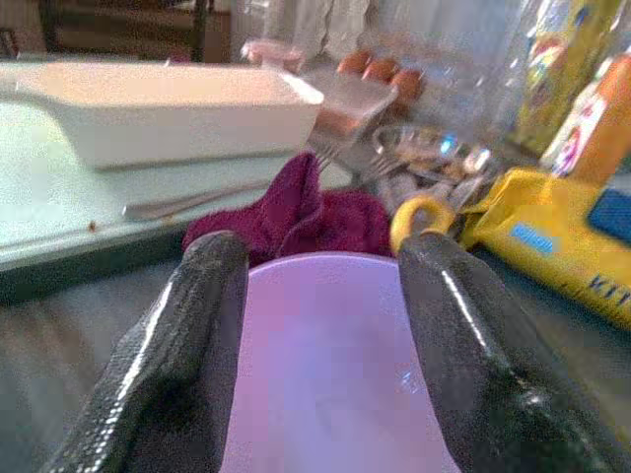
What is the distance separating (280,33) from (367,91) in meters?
0.489

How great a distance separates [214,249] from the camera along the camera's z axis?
3.32 inches

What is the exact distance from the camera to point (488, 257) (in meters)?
0.288

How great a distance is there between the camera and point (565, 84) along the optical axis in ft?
1.527

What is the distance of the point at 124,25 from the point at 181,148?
2.581 ft

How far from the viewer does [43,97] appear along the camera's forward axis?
0.248 metres

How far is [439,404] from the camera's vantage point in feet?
0.248

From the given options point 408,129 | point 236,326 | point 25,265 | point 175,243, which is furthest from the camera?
point 408,129

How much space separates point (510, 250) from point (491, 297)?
21.9cm

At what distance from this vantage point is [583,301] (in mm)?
244

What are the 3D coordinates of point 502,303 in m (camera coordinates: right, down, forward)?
(0.031, 0.012, 0.066)

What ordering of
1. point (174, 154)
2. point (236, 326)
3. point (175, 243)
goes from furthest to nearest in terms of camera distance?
point (174, 154) > point (175, 243) > point (236, 326)

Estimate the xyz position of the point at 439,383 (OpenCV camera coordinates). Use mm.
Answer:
(23, 29, 75)

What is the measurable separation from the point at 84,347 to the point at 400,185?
0.238m

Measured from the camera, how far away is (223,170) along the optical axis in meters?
0.310

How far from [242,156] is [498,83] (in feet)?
1.268

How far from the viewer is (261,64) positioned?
0.519m

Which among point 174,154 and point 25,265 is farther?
point 174,154

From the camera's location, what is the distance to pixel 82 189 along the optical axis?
0.850 feet

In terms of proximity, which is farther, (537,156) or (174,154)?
(537,156)

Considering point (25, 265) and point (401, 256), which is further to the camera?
point (25, 265)

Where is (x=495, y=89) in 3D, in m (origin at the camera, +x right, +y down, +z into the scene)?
(0.240, -0.190, 0.532)

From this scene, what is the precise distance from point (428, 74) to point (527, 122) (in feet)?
0.531
